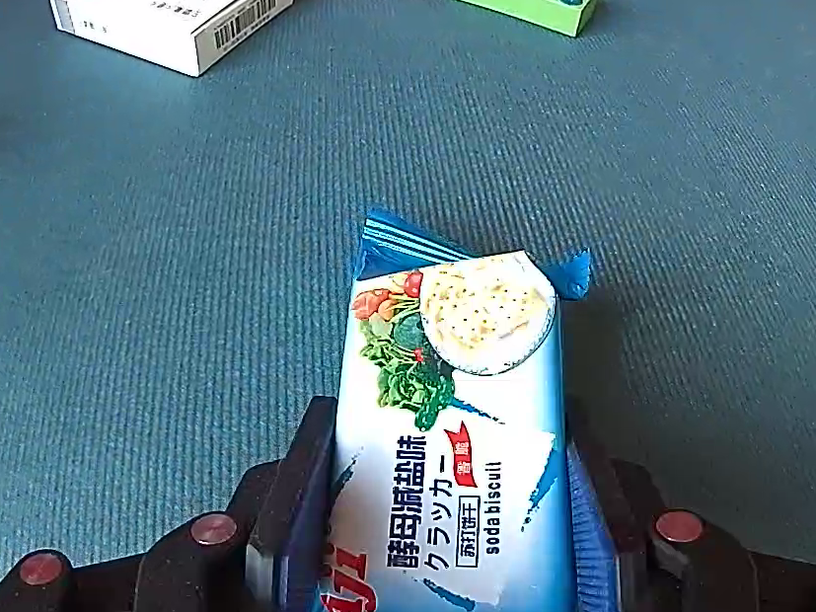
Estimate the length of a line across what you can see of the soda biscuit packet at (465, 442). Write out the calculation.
True size ≈ 4.1 cm
Edge pixels: (336, 431), (565, 452)
Apparent size = √((565 - 336)² + (452 - 431)²) = 230 px
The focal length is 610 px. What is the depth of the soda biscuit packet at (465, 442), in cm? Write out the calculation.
Distance from the camera = focal length × true size / apparent size = 610 × 4.1 / 230 = 10.9 cm
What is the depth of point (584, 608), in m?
0.08
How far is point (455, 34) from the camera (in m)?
0.24
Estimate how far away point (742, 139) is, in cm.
21.4
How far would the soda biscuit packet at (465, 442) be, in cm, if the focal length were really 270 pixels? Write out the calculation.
Distance from the camera = focal length × true size / apparent size = 270 × 4.1 / 230 = 4.8 cm
